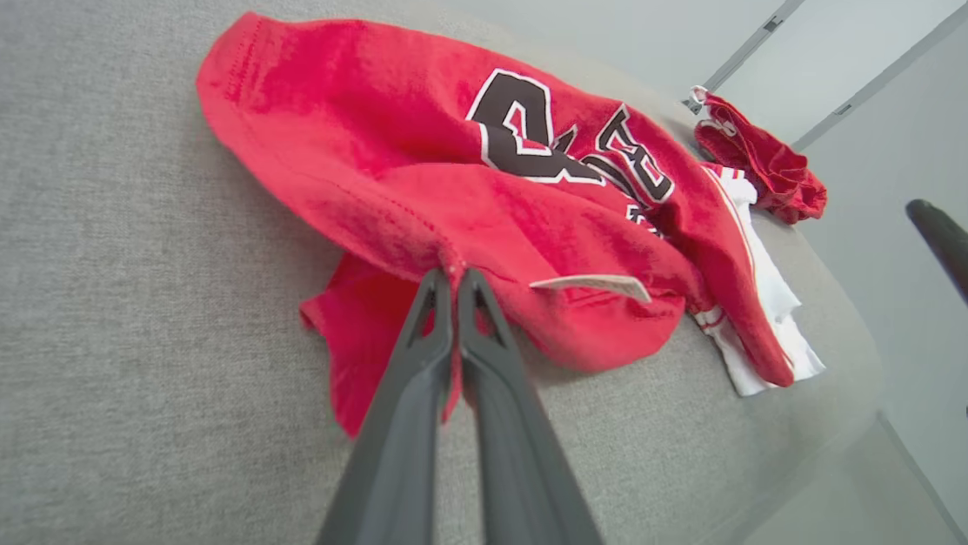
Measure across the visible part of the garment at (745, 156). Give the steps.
Physical size ≈ 17.1 cm
Opposite edges: (698, 123), (822, 211)
Size in the image = sqrt((822 - 698)^2 + (211 - 123)^2) = 152 px
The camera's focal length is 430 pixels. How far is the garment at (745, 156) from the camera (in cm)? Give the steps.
Distance = focal length * physical size / size in the image = 430 * 17.1 / 152 = 48.4 cm
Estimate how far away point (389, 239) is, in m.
0.13
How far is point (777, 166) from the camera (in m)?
0.43
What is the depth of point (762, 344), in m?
0.26
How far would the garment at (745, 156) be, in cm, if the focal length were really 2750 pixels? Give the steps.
Distance = focal length * physical size / size in the image = 2750 * 17.1 / 152 = 309.4 cm
